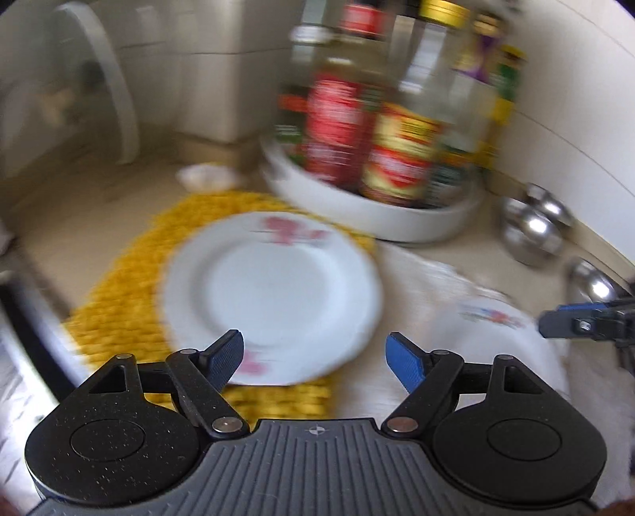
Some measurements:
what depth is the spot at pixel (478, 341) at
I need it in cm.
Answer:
The depth is 23.4 centimeters.
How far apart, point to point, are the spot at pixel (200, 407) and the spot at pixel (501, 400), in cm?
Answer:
It's about 7.8 centimeters.
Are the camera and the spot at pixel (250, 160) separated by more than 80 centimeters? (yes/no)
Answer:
No
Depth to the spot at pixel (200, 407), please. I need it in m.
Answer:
It's roughly 0.066 meters from the lens.
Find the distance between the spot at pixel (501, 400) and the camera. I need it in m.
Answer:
0.061 meters.
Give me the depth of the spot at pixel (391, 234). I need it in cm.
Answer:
The camera is 29.4 centimeters from the spot at pixel (391, 234).
